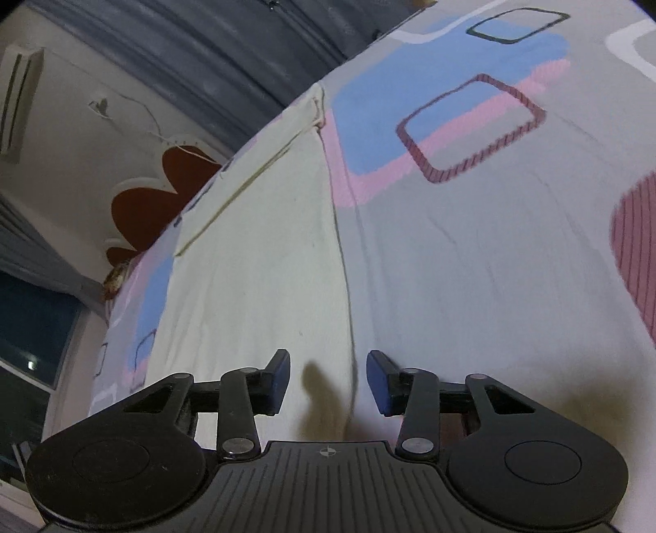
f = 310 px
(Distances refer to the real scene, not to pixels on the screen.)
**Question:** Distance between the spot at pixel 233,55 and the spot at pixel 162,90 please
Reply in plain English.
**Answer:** Straight line: 398 mm.

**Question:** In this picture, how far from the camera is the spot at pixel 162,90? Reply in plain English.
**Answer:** The camera is 1097 mm from the spot at pixel 162,90.

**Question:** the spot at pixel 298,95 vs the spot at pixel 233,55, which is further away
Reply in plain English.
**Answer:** Probably the spot at pixel 298,95.

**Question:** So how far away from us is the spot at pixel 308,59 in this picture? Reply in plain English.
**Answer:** 1109 mm.

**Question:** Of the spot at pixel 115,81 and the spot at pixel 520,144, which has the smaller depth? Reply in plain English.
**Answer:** I'd say the spot at pixel 520,144.

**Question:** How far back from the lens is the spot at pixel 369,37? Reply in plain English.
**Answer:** 963 mm or so.

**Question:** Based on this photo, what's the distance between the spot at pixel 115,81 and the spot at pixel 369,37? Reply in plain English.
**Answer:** Best guess: 1316 mm.

